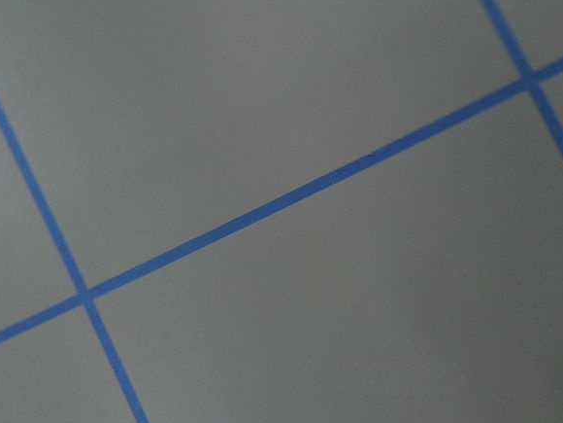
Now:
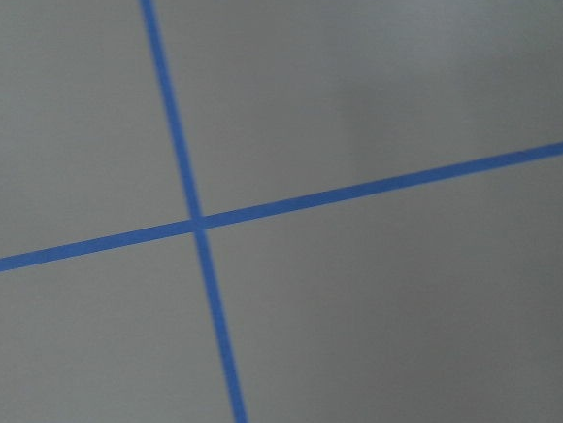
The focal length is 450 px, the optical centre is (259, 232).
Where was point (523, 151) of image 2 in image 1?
[372, 152]
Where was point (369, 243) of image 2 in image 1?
[241, 278]
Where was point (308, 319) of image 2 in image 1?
[202, 358]
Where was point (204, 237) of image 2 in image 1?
[94, 307]
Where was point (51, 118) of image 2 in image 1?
out of view
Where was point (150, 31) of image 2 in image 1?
[7, 134]
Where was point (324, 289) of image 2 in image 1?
[210, 328]
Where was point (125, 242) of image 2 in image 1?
[33, 324]
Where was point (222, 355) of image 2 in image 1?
[136, 404]
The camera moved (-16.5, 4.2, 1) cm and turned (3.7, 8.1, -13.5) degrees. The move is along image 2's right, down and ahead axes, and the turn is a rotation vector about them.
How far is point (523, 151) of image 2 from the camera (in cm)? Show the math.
Same point in image 1: (372, 152)
Lens distortion: small
Corrected for the turn = (372, 152) rotated by (-3.7, -8.1, 13.5) degrees = (318, 203)
Parallax in x = 318 - 523 = -205 px
Pixels from centre = 318 - 259 = 59 px
Depth = (focal length * move right - pixels from centre * move ahead) / parallax = (450 * (-16.5) - 59 * 1) / (-205) = (-7425 - 59) / (-205) = -7484 / (-205) = 36.5 cm
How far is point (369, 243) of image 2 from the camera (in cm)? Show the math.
Same point in image 1: (241, 278)
Lens distortion: small
Corrected for the turn = (241, 278) rotated by (-3.7, -8.1, 13.5) degrees = (163, 295)
Parallax in x = 163 - 369 = -206 px
Pixels from centre = 163 - 259 = -96 px
Depth = (focal length * move right - pixels from centre * move ahead) / parallax = (450 * (-16.5) - (-96) * 1) / (-206) = (-7425 - (-96)) / (-206) = -7329 / (-206) = 35.6 cm
